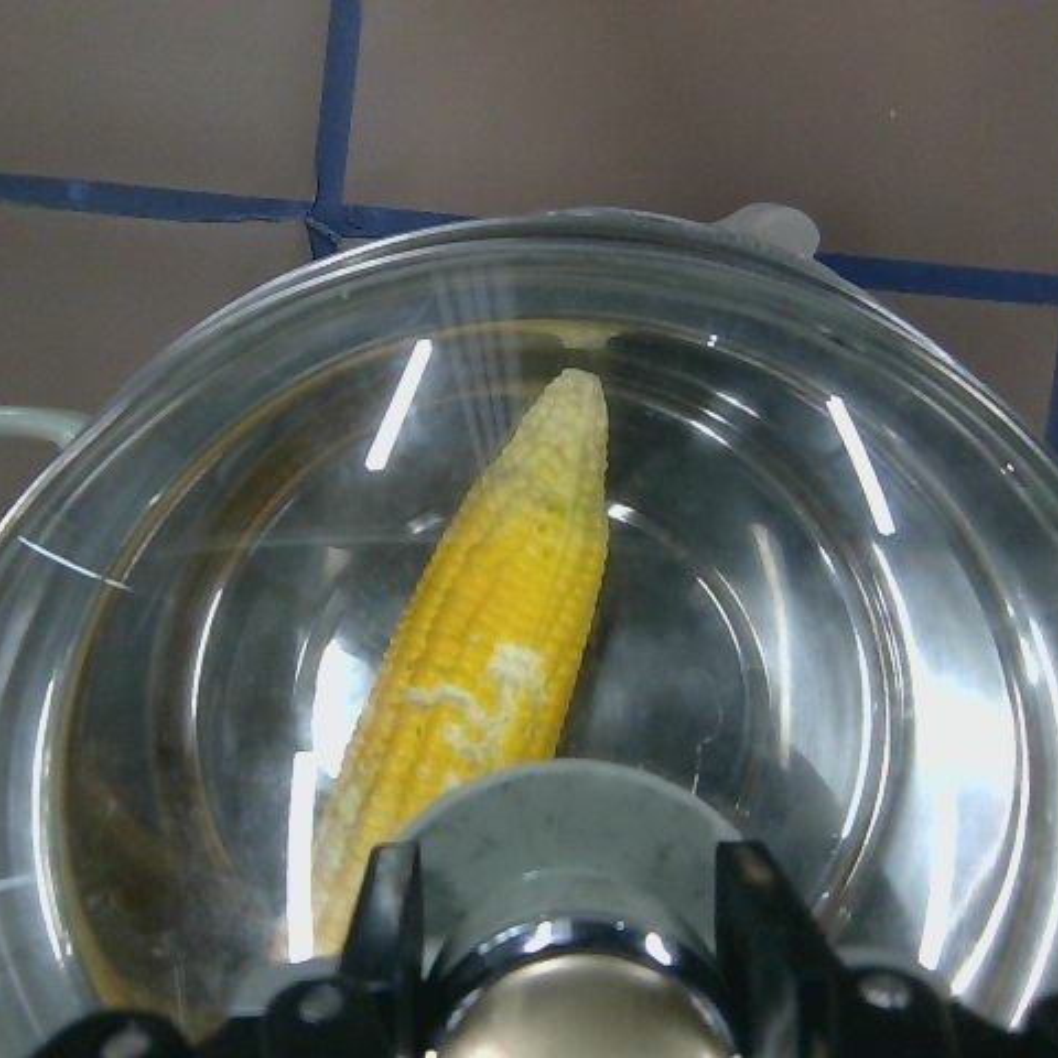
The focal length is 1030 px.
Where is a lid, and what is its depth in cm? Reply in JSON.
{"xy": [884, 662], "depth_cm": 27.1}
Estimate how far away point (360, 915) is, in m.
0.131
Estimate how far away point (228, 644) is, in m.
0.273
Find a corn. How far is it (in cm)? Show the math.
Position in the image: (499, 649)
Edges: (393, 637), (566, 709)
Span in the image = √((566 − 393)² + (709 − 637)²) = 187 px
Actual span ≈ 4.5 cm
Distance = focal length × actual span ÷ span in the image = 1030 × 4.5 ÷ 187 = 24.8 cm
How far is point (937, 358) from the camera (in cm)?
20.2
